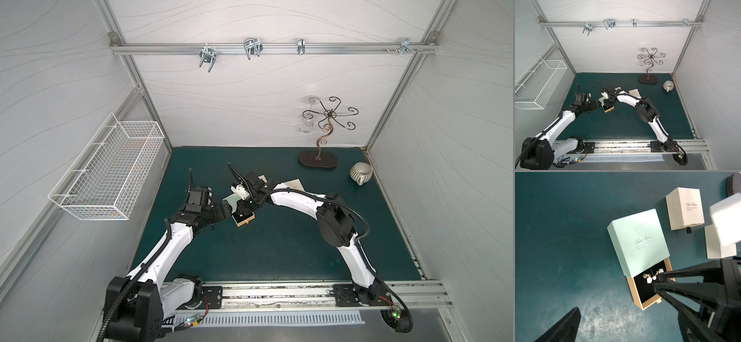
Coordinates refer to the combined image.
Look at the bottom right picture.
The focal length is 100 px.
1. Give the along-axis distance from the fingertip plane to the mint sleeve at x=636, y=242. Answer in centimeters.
10 centimeters
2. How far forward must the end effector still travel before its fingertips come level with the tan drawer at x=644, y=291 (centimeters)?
9 centimeters
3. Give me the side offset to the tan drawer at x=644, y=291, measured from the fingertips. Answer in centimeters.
Right 3 centimeters
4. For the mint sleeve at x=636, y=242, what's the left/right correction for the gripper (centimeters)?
Right 1 centimeter
